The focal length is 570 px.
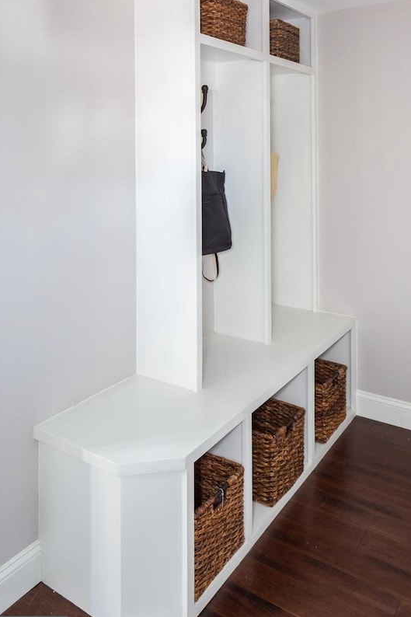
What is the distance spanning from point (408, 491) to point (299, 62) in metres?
2.20

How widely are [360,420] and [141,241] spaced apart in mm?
1724

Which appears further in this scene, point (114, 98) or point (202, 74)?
point (202, 74)

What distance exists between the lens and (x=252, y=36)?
2.49 m

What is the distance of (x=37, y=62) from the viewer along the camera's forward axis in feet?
5.91

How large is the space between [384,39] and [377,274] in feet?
4.00

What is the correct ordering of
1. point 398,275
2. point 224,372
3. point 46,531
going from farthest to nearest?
point 398,275
point 224,372
point 46,531

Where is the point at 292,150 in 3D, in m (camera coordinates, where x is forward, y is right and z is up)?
(3.21, 0.49, 0.90)

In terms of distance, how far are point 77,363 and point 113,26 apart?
126 cm

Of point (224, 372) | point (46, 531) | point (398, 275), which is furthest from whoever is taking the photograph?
point (398, 275)

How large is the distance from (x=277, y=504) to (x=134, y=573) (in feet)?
2.66

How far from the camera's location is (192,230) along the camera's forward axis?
7.06ft

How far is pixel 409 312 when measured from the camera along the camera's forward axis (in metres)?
3.05

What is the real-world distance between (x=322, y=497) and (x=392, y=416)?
2.86 feet

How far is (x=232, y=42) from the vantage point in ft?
7.57

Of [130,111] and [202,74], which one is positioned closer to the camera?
[130,111]

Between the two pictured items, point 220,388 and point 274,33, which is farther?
point 274,33

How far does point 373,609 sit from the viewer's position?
1.90 m

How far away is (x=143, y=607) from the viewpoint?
179cm

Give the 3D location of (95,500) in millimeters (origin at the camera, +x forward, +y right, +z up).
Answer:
(1794, -343, -593)

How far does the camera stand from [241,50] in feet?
7.65

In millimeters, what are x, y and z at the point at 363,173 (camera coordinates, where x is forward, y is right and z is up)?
(3070, 851, 729)

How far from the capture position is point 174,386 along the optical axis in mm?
2296
